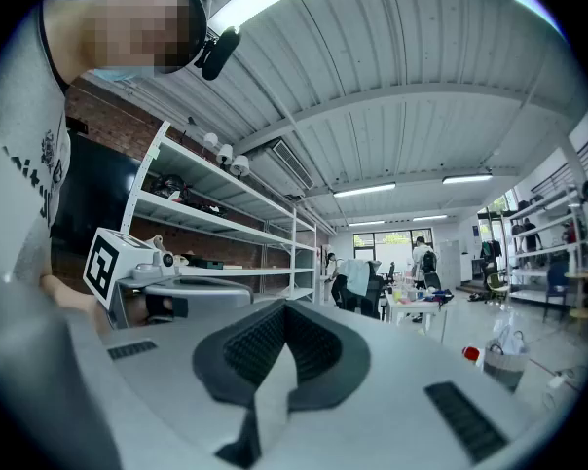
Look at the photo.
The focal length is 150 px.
**ok so the ribbed ceiling located at column 395, row 127 and the surface at column 366, row 190, which one is further away from the camera in this shot**
surface at column 366, row 190

**ok so the surface at column 293, row 190 and the surface at column 258, row 257, which one is further away from the camera in this shot**
surface at column 293, row 190

**ok so the surface at column 387, row 206 and the surface at column 364, row 150, which one is further away from the camera in this shot**
surface at column 387, row 206

